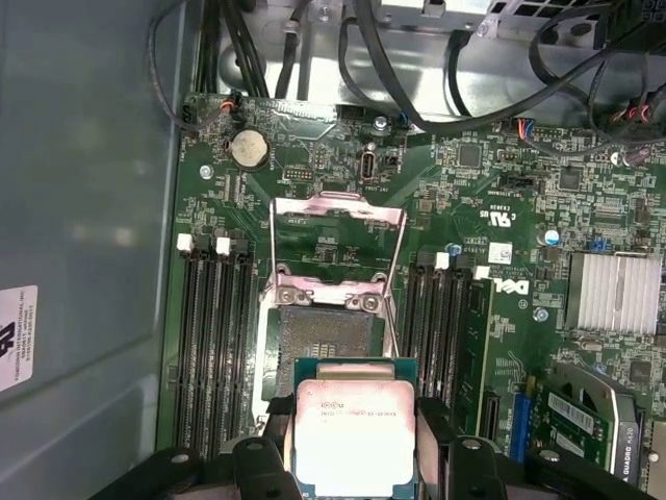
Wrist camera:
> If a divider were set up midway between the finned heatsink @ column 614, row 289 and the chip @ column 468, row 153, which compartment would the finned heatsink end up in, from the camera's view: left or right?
right
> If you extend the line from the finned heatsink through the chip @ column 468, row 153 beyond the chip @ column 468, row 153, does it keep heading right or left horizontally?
left
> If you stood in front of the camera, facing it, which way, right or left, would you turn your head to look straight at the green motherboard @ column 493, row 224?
left
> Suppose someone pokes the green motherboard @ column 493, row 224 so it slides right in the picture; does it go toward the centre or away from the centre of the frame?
away from the centre
